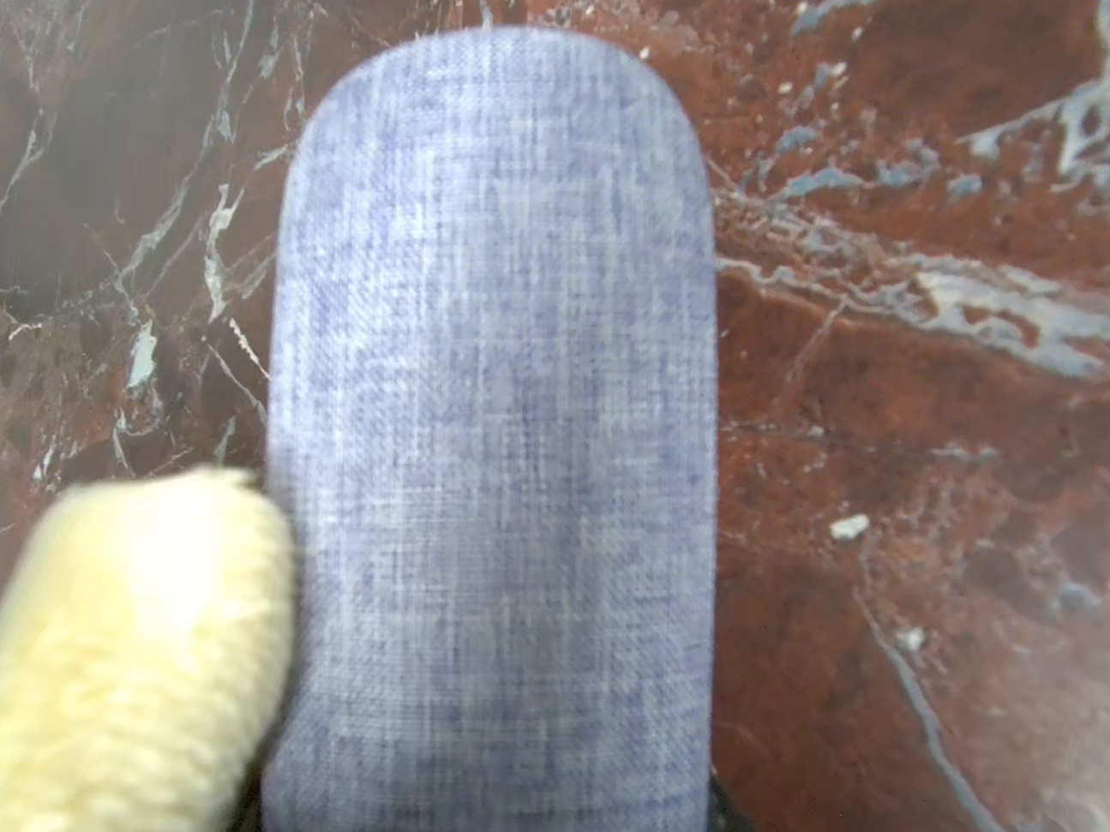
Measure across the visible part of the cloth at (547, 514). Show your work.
Physical span ≈ 5.6 cm
Endpoints: (284, 510), (713, 517)
Span in pixels = sqrt((713 - 284)^2 + (517 - 510)^2) = 429 px
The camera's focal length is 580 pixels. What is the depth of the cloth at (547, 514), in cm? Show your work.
Distance from the camera = focal length * physical span / span in pixels = 580 * 5.6 / 429 = 7.6 cm
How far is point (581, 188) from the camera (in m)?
0.073
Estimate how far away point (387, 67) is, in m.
0.077
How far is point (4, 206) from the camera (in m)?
0.267
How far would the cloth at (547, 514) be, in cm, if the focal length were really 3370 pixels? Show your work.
Distance from the camera = focal length * physical span / span in pixels = 3370 * 5.6 / 429 = 44.0 cm
